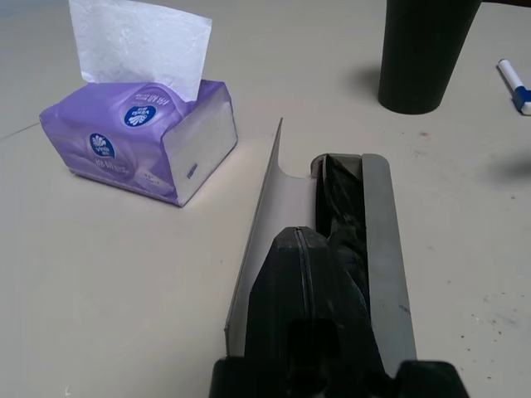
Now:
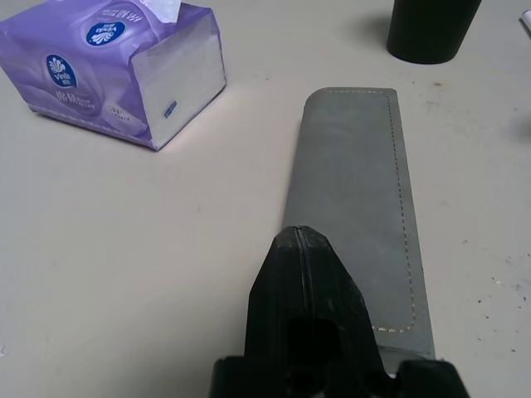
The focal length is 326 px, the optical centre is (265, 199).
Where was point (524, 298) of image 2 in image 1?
[499, 333]
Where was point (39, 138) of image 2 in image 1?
[79, 198]
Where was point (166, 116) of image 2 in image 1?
[189, 177]
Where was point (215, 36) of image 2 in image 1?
[227, 102]
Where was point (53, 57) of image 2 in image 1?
[96, 135]
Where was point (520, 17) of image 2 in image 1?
[497, 65]
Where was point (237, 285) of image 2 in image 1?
hidden
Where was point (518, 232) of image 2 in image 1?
[494, 272]
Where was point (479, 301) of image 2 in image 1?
[461, 336]
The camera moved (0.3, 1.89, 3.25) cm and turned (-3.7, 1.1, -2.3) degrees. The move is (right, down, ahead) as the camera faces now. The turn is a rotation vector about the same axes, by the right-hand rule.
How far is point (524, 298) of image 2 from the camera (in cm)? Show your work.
In image 1: (499, 333)
Lens distortion: small
Corrected for the turn = (499, 333) rotated by (3.7, -1.1, 2.3) degrees = (479, 316)
Shift in x = 479 - 524 = -45 px
Pixels from centre = 479 - 265 = 214 px
Depth = (focal length * move right - pixels from centre * move ahead) / shift = (326 * 0.3 - 214 * 3.25) / (-45) = (97.8 - 695.5) / (-45) = -597.7 / (-45) = 13.3 cm
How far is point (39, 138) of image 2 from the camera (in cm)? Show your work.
In image 1: (79, 198)
Lens distortion: small
Corrected for the turn = (79, 198) rotated by (3.7, -1.1, 2.3) degrees = (71, 169)
Shift in x = 71 - 39 = 32 px
Pixels from centre = 71 - 265 = -194 px
Depth = (focal length * move right - pixels from centre * move ahead) / shift = (326 * 0.3 - (-194) * 3.25) / 32 = (97.8 - (-630.5)) / 32 = 728.3 / 32 = 22.8 cm
